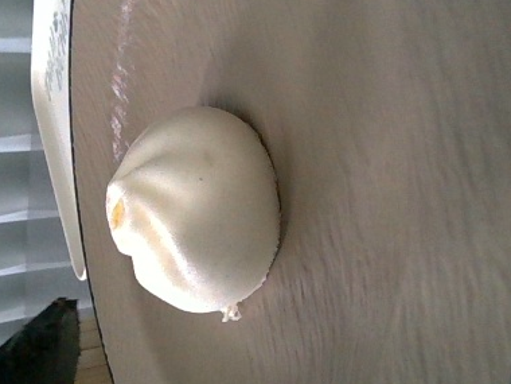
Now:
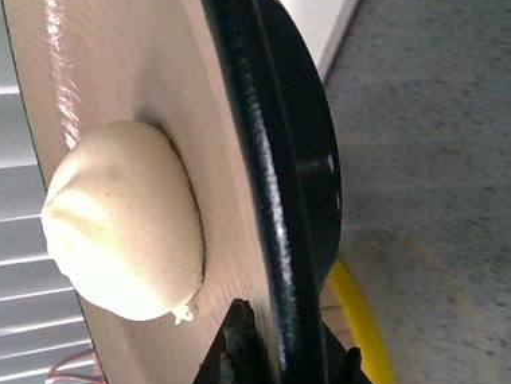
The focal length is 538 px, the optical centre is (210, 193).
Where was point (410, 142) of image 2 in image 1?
hidden
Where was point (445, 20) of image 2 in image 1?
hidden
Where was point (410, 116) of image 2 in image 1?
hidden
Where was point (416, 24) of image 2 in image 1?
hidden
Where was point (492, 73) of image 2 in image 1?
hidden
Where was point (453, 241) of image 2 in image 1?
hidden
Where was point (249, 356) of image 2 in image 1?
on the gripper
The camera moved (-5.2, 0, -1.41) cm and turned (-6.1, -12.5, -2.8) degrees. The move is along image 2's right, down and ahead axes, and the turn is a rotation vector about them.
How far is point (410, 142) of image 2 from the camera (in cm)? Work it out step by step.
Same point in image 1: hidden, so can't triangulate
Estimated depth: about 26.1 cm
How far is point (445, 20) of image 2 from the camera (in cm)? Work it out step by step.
Same point in image 1: hidden, so can't triangulate
Estimated depth: about 22.8 cm
